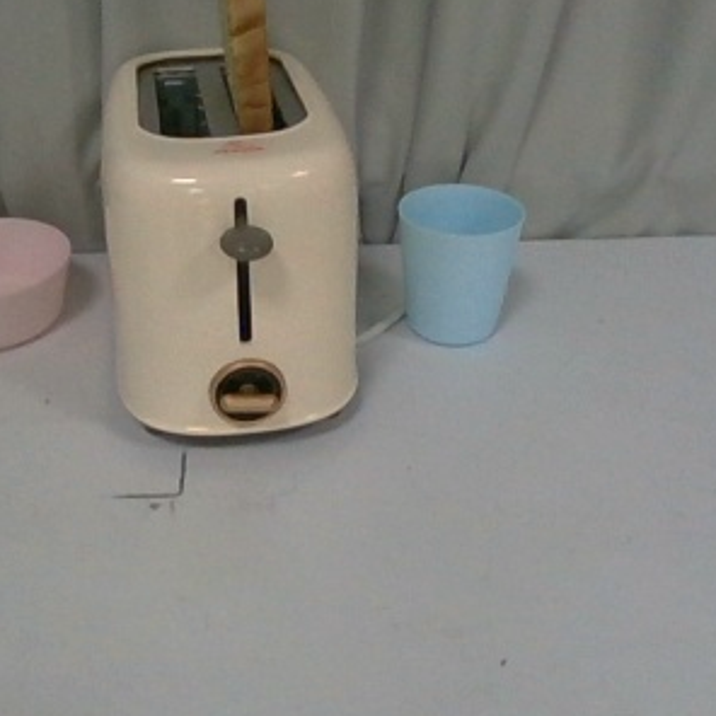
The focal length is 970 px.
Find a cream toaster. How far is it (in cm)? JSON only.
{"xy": [231, 223], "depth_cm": 45.7}
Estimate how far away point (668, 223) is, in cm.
72.6
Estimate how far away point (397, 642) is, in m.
0.411
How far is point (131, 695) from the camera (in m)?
0.390
